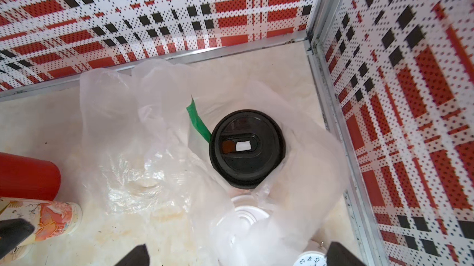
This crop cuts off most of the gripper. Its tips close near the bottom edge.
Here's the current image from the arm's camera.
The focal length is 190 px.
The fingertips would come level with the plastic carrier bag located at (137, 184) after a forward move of 26.4 cm.
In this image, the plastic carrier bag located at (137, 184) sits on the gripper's left.
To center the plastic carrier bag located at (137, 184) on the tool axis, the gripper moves 21.1 cm to the left and 14.8 cm down.
